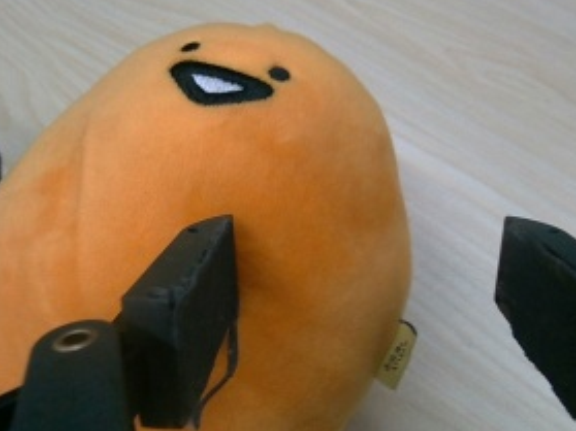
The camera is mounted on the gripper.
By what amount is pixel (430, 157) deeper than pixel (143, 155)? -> Approximately 12.1 cm.
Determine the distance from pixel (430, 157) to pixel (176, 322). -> Best guess: 18.0 cm.
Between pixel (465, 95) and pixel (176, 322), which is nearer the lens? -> Should be pixel (176, 322).
